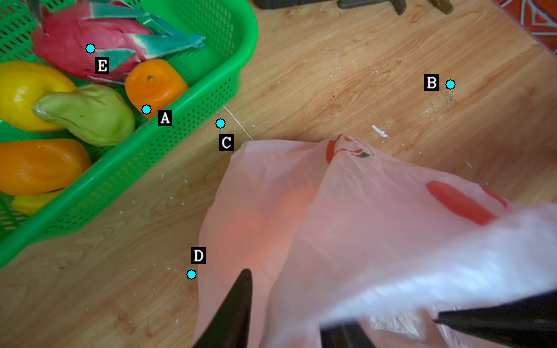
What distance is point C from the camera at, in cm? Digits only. 29
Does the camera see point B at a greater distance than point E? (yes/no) yes
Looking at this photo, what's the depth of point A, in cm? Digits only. 24
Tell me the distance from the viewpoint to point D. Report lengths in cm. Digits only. 24
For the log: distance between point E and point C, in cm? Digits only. 16
